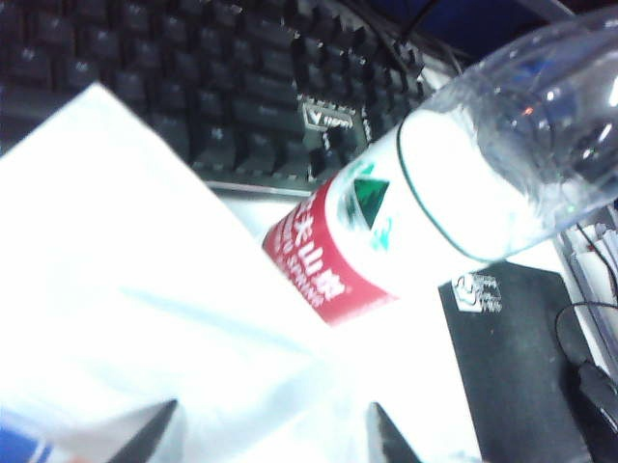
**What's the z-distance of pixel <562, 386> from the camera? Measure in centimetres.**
From the lens, pixel <562, 386> is about 41.2 cm away.

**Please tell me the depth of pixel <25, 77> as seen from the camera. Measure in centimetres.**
The z-distance from the camera to pixel <25, 77> is 17.2 cm.

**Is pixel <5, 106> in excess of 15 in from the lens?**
No.

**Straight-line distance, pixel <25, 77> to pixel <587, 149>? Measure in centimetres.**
Measured point to point, pixel <25, 77> and pixel <587, 149> are 19.9 cm apart.

